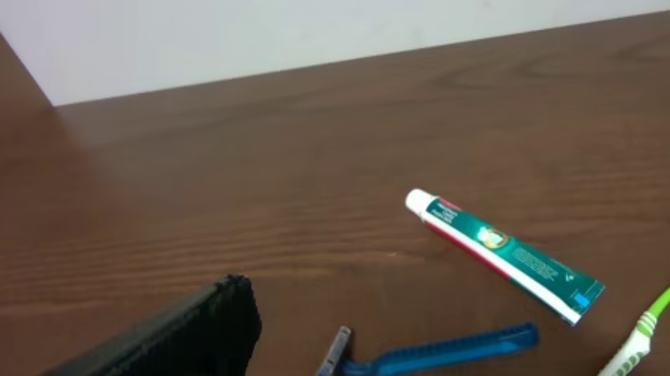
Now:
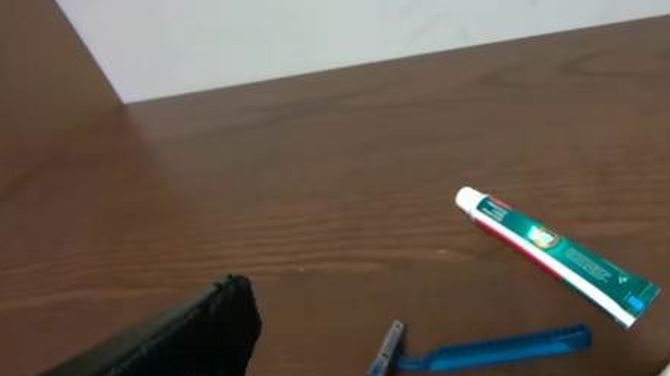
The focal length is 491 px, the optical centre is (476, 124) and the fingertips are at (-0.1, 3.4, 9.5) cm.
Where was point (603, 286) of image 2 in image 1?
[550, 285]
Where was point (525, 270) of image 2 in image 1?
[474, 271]
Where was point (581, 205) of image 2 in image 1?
[530, 205]
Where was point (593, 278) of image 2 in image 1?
[541, 277]
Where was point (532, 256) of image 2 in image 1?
[481, 257]
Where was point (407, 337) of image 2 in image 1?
[354, 342]
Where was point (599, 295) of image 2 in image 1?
[547, 294]
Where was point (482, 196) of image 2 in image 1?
[432, 198]
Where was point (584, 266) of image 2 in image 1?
[532, 266]
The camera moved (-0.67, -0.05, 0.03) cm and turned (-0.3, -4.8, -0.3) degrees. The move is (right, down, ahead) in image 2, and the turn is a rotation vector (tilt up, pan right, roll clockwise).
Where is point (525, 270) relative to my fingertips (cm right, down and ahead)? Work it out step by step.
Same point in image 1: (474, 271)
Lens distortion: small
Without the rotation = (474, 271) rotated by (0.3, 4.8, 0.3) degrees = (514, 269)
Shift in x = 514 − 525 = -11 px
Pixels from centre = 514 − 476 = 38 px
Depth = (focal length × move right − pixels from centre × move ahead) / shift = (491 × (-0.67) − 38 × 0.03) / (-11) = (-328.97 − 1.14) / (-11) = -330.11 / (-11) = 30.0 cm
Right of the camera = (x − centre x) × depth / focal length = (525 − 476) × 30.0 / 491 = 3.0 cm
Down from the camera = (y − centre y) × depth / focal length = (270 − 124) × 30.0 / 491 = 8.9 cm
Offset = (right, down, depth) − fingertips = (3.0, 8.9, 30.0) − (-0.1, 3.4, 9.5) = (3.1, 5.5, 20.5) cm
Would the fingertips close on that exact spot? no
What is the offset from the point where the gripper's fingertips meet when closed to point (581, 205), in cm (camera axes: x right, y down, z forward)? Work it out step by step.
Same point in image 1: (530, 205)
Lens distortion: small
Without the rotation = (530, 205) rotated by (0.3, 4.8, 0.3) degrees = (572, 204)
Shift in x = 572 − 581 = -9 px, too small to triangulate
Depth ≈ 34.9 cm
Right of the camera = (x − centre x) × depth / focal length = (581 − 476) × 34.9 / 491 = 7.5 cm
Down from the camera = (y − centre y) × depth / focal length = (205 − 124) × 34.9 / 491 = 5.8 cm
Offset = (right, down, depth) − fingertips = (7.5, 5.8, 34.9) − (-0.1, 3.4, 9.5) = (7.6, 2.4, 25.4) cm
Would the fingertips close on that exact spot? no
